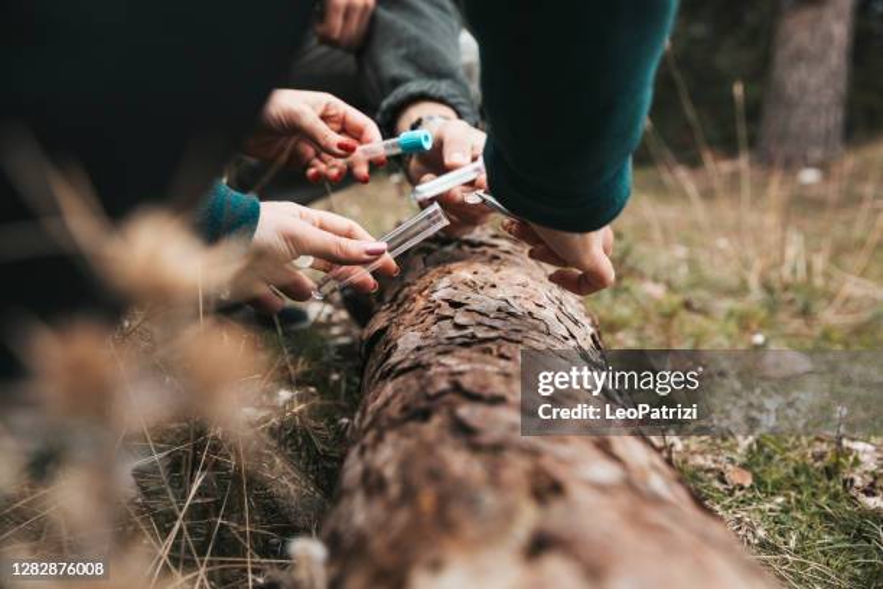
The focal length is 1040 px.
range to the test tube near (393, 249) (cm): 75.2
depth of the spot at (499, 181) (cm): 60.2
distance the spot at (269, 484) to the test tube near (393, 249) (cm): 20.1
